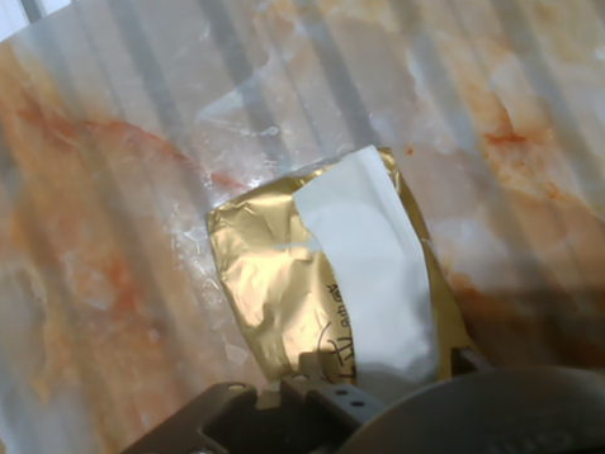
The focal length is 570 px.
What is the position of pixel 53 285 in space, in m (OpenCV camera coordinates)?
(-0.131, 0.031, 0.301)

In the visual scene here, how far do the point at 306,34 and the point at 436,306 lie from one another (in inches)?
6.23

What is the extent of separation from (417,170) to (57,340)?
0.207 metres

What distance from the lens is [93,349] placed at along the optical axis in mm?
297

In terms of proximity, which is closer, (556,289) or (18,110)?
(556,289)

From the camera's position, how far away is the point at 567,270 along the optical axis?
0.284m

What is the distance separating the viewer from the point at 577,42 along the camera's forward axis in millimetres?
290

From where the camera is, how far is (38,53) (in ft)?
1.018

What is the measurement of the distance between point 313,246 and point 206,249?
8.1cm

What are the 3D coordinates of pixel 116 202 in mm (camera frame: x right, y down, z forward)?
(-99, -13, 302)

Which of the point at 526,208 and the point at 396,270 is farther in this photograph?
the point at 526,208

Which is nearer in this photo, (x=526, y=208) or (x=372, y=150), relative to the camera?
(x=372, y=150)

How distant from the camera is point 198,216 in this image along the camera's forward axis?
29.8 centimetres

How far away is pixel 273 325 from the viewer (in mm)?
237

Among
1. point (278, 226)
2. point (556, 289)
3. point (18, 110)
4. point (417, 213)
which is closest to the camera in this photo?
point (278, 226)

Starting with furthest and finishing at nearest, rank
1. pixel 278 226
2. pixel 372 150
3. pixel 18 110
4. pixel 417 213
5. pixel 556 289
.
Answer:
pixel 18 110 > pixel 556 289 > pixel 417 213 > pixel 278 226 > pixel 372 150

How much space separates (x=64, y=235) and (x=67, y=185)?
2.6 centimetres

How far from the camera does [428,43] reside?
11.64 inches

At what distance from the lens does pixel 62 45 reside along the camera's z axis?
310 millimetres

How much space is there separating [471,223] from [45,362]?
23.1 centimetres

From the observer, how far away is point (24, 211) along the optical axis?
12.01 inches

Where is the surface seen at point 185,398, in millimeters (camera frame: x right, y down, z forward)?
(-60, 88, 292)

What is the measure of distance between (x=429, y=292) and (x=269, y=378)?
0.251ft
